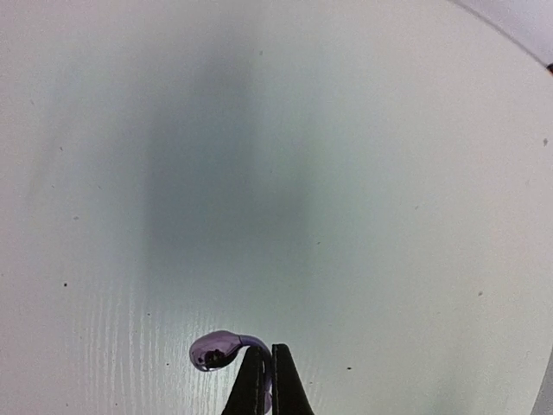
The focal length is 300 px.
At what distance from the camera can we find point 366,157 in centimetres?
20.4

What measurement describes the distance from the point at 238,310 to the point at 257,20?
211 millimetres

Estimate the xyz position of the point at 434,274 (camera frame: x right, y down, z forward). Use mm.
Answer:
(130, 53, 208)

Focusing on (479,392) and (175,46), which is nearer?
(175,46)

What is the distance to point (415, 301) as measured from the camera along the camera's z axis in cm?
20.4

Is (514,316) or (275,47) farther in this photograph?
(514,316)

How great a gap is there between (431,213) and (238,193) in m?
0.150

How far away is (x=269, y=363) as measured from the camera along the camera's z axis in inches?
3.32

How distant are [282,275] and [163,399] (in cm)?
12.2

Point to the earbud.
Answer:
(215, 350)

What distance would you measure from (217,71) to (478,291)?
0.933 feet

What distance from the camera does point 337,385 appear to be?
18.9 cm

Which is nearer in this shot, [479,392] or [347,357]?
[347,357]

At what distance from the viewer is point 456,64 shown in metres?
0.231

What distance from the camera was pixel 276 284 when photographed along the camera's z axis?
0.612 feet

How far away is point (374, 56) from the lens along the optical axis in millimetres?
213

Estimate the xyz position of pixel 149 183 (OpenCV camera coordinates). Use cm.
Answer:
(-7.7, -1.5, 17.7)

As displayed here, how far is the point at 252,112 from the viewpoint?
192 millimetres
